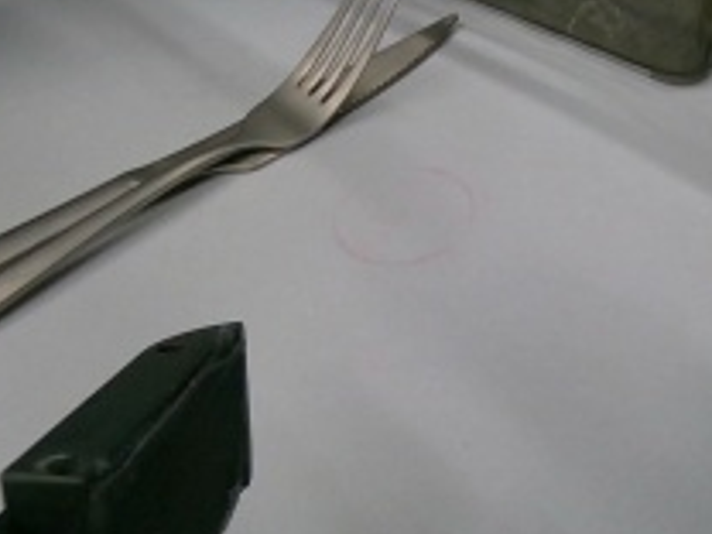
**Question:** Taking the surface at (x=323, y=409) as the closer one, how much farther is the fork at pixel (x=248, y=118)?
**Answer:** about 7.9 centimetres

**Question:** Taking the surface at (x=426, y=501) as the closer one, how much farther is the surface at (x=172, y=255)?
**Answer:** about 6.9 centimetres

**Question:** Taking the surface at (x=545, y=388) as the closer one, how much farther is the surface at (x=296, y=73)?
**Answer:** about 9.6 centimetres

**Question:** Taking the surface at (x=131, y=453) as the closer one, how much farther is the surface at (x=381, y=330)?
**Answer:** about 11.0 centimetres

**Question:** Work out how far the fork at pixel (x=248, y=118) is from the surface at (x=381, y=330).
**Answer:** about 9.9 centimetres

